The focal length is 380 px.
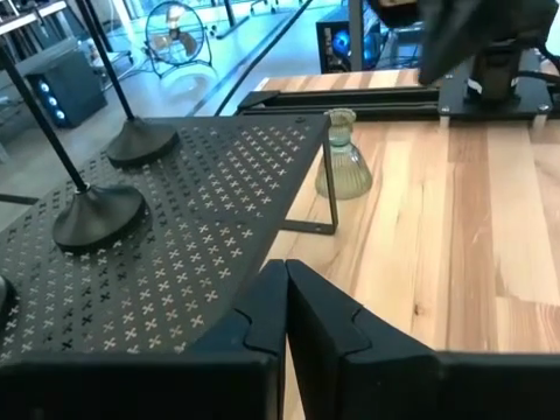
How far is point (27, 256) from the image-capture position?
259 millimetres

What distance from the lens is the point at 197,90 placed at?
323.1 cm

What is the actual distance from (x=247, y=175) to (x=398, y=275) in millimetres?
180

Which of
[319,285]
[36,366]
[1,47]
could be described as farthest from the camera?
[1,47]

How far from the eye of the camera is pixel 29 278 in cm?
24.0

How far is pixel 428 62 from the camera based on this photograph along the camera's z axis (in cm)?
29.4

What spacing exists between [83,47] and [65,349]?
3810 mm

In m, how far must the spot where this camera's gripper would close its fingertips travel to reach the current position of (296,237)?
0.32

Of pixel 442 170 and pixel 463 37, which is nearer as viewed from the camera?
pixel 463 37

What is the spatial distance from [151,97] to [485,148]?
3.29m

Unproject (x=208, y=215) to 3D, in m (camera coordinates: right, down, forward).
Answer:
(-0.050, 0.004, 0.258)

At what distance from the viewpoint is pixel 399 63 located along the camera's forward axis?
2.22m

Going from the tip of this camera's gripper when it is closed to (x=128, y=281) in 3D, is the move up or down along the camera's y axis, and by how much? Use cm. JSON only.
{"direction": "down", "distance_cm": 2.3}

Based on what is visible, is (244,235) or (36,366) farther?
(244,235)

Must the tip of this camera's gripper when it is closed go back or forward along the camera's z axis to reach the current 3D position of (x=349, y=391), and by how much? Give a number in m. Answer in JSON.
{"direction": "back", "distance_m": 0.053}

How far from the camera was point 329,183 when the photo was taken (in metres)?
0.38

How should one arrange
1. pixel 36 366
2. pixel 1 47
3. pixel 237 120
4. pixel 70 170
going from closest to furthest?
pixel 36 366, pixel 1 47, pixel 70 170, pixel 237 120

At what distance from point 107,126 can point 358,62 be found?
210.0cm

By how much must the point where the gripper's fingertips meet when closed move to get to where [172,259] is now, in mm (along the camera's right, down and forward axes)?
(-69, 11, 120)

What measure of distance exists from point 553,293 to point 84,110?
138.10 inches

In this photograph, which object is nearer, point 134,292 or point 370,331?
point 370,331

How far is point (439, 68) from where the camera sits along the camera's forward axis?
0.968ft

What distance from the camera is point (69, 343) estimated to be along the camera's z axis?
7.62 inches

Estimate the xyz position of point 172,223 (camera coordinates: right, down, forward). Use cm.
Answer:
(-7.5, 0.9, 25.7)

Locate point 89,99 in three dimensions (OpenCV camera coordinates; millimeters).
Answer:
(-1656, -957, 3157)

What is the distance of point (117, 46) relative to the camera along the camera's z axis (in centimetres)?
425.6

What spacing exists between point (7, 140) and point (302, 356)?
3934mm
